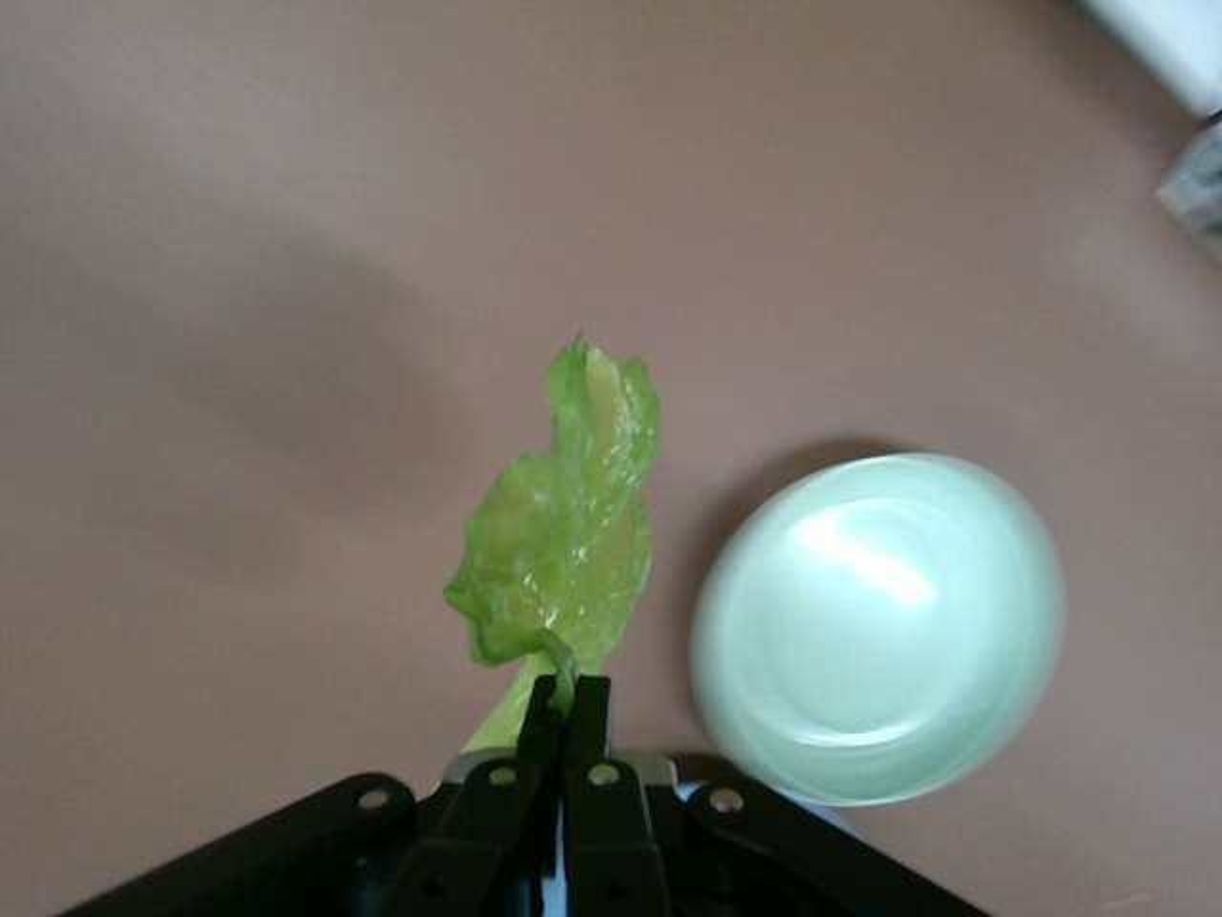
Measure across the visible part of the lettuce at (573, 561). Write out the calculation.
Real size ≈ 4.2 cm
Edges: (472, 516), (641, 591)
Apparent size = √((641 − 472)² + (591 − 516)²) = 185 px
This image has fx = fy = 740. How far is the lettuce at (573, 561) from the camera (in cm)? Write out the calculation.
Depth = focal length × real size ÷ apparent size = 740 × 4.2 ÷ 185 = 16.8 cm
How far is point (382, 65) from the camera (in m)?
0.341
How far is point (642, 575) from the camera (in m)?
0.170
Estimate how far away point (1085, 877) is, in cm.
47.9
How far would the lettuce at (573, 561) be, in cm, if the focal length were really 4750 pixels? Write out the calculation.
Depth = focal length × real size ÷ apparent size = 4750 × 4.2 ÷ 185 = 107.8 cm
